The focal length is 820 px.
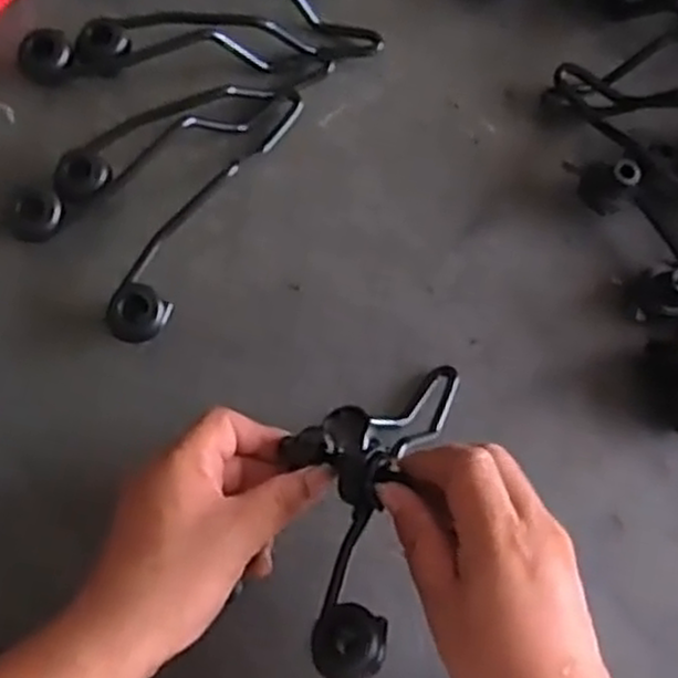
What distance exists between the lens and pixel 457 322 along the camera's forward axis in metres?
0.516

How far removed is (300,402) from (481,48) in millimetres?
279

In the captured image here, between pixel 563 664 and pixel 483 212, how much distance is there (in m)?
0.287

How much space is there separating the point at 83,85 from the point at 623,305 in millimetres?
381

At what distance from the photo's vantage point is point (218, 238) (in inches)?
19.79

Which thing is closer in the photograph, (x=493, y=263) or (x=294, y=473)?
(x=294, y=473)

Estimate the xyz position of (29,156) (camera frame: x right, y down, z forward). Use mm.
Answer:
(-196, -115, 504)

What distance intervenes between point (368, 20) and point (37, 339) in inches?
12.19

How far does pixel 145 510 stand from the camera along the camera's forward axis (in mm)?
381

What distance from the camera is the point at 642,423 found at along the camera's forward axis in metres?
0.517

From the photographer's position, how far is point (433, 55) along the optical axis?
566mm

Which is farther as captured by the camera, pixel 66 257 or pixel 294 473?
pixel 66 257

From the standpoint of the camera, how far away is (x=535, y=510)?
0.378 metres

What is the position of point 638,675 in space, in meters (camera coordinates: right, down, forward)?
(0.169, 0.191, 0.481)

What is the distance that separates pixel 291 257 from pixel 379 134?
0.352 feet

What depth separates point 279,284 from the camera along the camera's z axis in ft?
1.671

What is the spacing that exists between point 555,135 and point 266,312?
237 mm

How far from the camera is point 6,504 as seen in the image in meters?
0.448

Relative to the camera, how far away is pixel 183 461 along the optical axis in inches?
15.55

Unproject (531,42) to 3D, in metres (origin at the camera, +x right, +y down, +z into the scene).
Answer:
(0.131, -0.205, 0.580)
